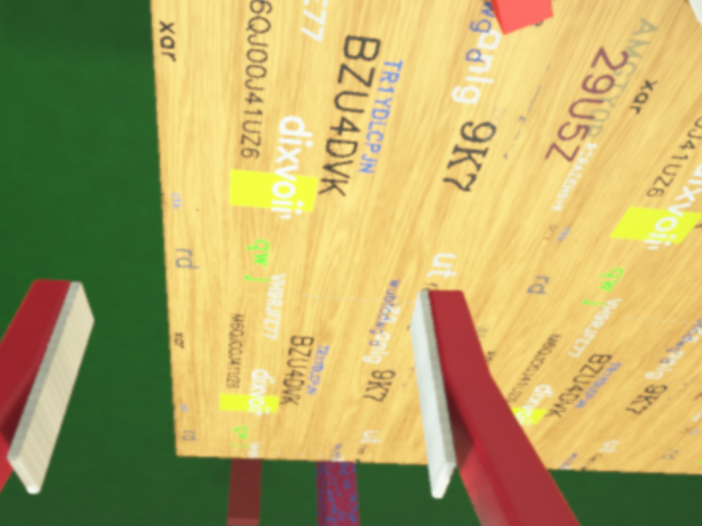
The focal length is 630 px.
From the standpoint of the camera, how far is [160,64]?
0.33 m

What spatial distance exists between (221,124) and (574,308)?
322 millimetres

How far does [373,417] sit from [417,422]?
48mm

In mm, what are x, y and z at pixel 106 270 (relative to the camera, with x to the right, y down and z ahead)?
(-694, 20, 1749)

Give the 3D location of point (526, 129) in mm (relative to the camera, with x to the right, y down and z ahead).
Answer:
(106, -81, 382)

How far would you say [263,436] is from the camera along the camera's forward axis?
0.65 meters

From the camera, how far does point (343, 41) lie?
332 mm

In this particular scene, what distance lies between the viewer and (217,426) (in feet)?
2.07

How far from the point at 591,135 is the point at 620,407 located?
14.28 inches

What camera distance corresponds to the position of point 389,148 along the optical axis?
0.39 metres

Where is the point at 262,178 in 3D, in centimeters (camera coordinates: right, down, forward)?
(-5.7, -5.4, 39.6)

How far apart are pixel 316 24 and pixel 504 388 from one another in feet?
1.34

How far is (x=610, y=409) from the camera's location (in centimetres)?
64.6

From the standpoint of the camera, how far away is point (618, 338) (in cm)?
55.3

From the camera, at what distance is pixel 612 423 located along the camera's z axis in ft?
2.20

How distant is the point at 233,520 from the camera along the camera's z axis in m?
2.45
